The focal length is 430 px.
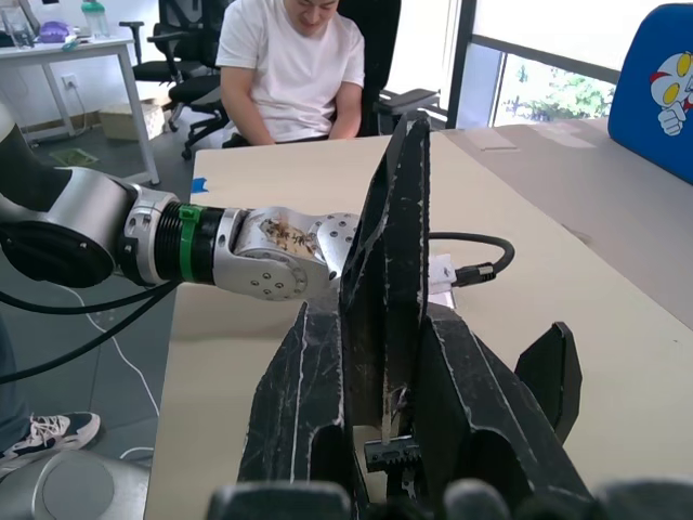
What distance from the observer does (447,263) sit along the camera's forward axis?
0.866 feet

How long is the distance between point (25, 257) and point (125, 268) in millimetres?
55

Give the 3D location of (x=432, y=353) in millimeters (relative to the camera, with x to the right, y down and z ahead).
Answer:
(15, 16, 72)

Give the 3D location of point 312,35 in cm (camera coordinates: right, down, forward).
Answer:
(-9.4, -60.2, 115.0)

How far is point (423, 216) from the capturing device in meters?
0.07

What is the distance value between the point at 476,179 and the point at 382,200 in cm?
50.8

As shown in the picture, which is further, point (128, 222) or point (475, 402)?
point (128, 222)

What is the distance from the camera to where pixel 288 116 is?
124.7 cm

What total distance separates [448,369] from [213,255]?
0.23 m

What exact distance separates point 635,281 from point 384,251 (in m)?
0.39

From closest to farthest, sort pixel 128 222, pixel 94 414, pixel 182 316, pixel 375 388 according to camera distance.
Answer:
pixel 375 388, pixel 128 222, pixel 182 316, pixel 94 414

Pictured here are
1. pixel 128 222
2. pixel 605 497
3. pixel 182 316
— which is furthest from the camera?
pixel 182 316

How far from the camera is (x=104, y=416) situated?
1.10m

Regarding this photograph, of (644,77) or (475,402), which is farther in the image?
(644,77)

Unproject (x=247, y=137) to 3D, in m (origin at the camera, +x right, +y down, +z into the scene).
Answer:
(-0.286, -0.342, 1.217)

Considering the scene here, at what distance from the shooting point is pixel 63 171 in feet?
0.87

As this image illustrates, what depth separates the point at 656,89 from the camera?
1.865ft

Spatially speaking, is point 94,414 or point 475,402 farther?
point 94,414

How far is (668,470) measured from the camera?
0.23 metres

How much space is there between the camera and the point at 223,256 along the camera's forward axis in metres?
0.27

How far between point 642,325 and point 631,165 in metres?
0.36

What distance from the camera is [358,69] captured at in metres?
1.27

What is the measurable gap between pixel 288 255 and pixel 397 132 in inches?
7.94
